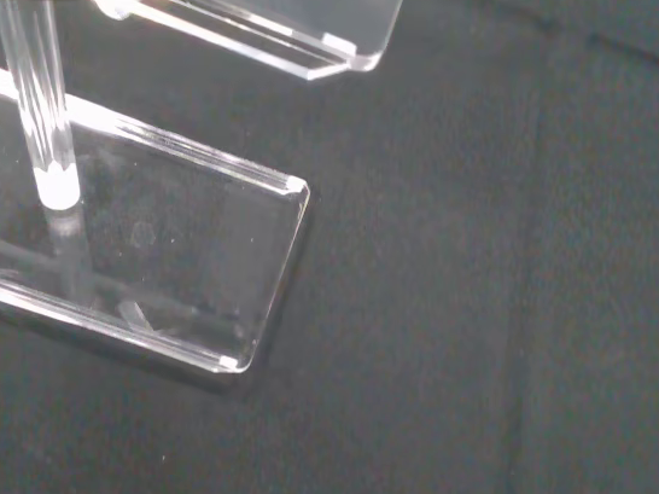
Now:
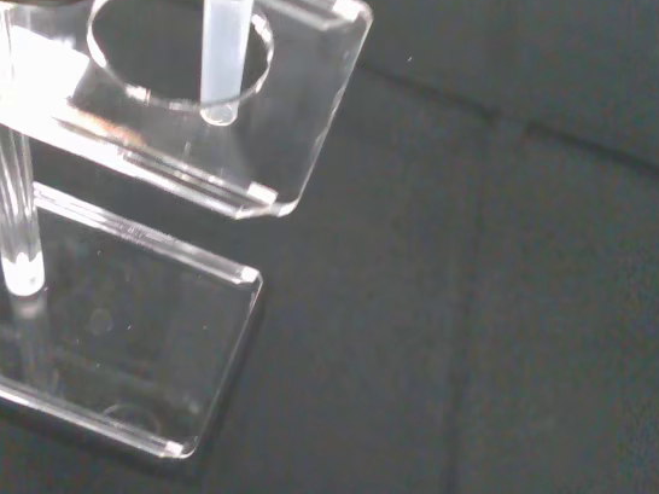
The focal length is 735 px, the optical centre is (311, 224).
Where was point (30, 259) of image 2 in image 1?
[64, 168]
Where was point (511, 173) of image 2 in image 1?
[571, 87]
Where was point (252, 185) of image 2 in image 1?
[327, 36]
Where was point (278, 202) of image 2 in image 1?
[359, 54]
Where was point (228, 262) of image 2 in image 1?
[273, 172]
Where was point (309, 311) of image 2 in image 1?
[359, 229]
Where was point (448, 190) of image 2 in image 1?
[504, 105]
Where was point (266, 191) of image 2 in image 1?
[343, 42]
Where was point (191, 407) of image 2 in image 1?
[241, 323]
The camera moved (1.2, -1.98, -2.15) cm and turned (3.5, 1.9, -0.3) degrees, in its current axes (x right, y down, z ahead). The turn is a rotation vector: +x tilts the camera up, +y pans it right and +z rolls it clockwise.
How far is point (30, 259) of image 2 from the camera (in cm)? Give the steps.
Match in image 1: (64, 168)
Lens distortion: small
Without the rotation = (64, 168) rotated by (-3.5, -1.9, 0.3) degrees = (37, 211)
Disparity in y = 211 − 259 = -48 px
Pixels from centre = 211 − 224 = -13 px
Depth = (focal length × move down − pixels from centre × move ahead) / disparity = (735 × (-1.98) − (-13) × (-2.15)) / (-48) = (-1455.3 − 27.95) / (-48) = -1483.25 / (-48) = 30.9 cm
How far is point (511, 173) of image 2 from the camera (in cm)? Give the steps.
Match in image 1: (571, 87)
Lens distortion: small
Without the rotation = (571, 87) rotated by (-3.5, -1.9, 0.3) degrees = (542, 136)
Disparity in y = 136 − 173 = -37 px
Pixels from centre = 136 − 224 = -88 px
Depth = (focal length × move down − pixels from centre × move ahead) / disparity = (735 × (-1.98) − (-88) × (-2.15)) / (-37) = (-1455.3 − 189.2) / (-37) = -1644.5 / (-37) = 44.4 cm
